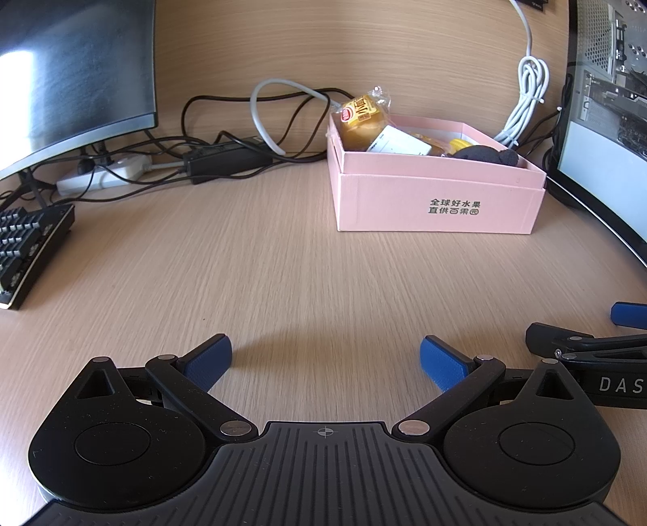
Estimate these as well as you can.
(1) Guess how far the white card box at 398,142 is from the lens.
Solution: Roughly 25.9 centimeters
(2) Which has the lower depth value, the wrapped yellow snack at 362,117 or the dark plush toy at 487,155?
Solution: The dark plush toy
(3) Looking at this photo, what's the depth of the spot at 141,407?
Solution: Roughly 6.1 centimeters
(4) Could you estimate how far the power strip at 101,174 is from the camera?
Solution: Roughly 35.4 centimeters
